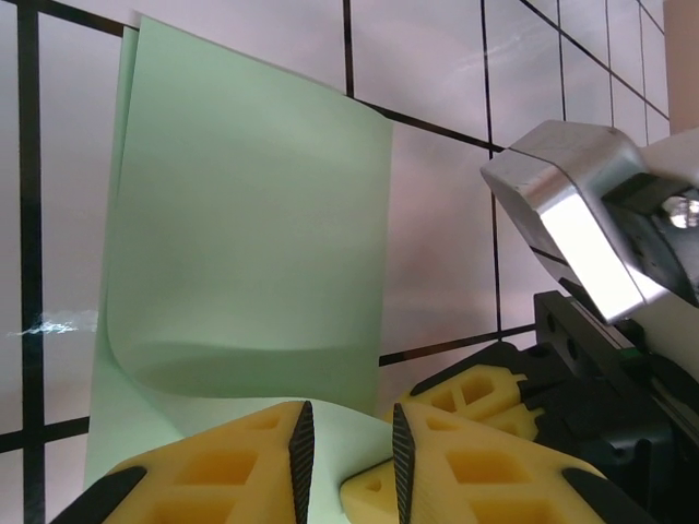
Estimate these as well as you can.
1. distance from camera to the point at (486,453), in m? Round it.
About 0.07 m.
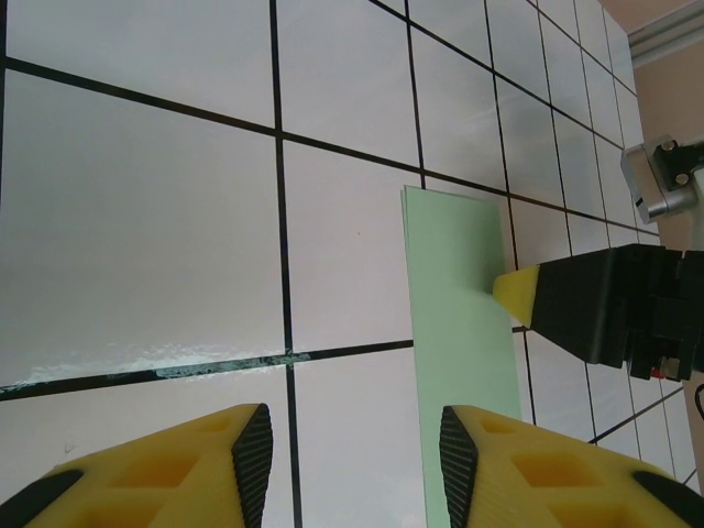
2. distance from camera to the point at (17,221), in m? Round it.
About 0.13 m.
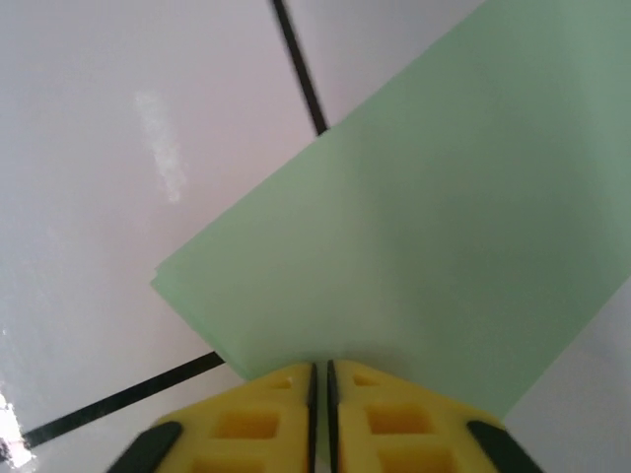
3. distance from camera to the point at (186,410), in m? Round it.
About 0.07 m.
